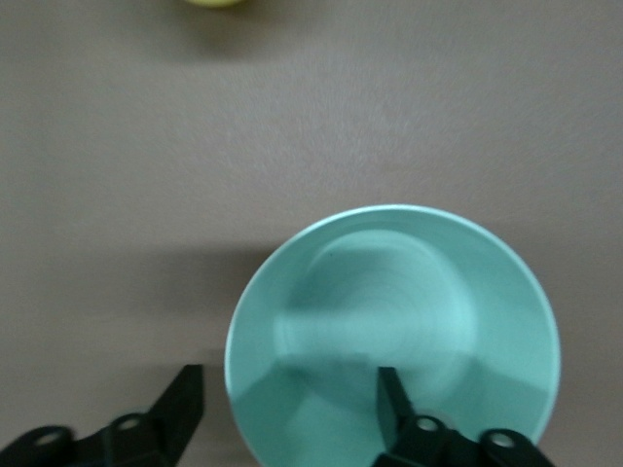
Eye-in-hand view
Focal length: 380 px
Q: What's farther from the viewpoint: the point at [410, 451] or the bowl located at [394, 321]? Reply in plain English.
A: I'd go with the bowl located at [394, 321].
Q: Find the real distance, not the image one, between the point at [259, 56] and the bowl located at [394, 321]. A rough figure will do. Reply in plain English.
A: The distance is about 13 centimetres.
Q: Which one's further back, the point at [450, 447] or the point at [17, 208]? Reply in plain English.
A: The point at [17, 208], I'd say.
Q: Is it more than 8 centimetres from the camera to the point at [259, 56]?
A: yes
